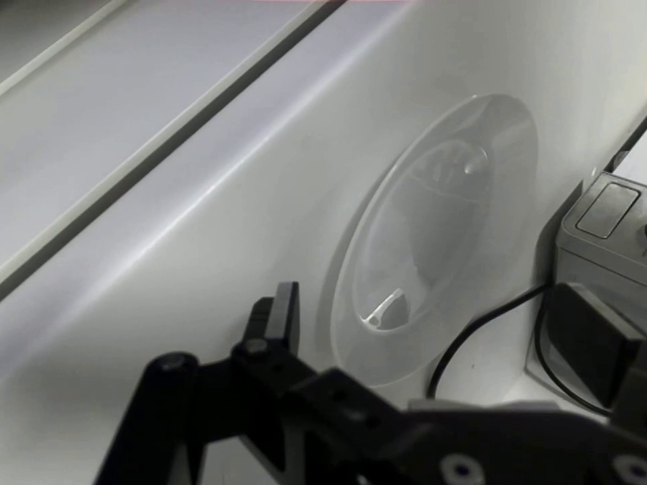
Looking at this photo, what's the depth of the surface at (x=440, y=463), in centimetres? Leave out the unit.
7.1
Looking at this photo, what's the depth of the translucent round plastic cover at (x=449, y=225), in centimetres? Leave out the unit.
29.1
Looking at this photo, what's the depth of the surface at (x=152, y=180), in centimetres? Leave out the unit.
17.6
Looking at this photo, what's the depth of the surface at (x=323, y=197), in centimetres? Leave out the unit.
20.4
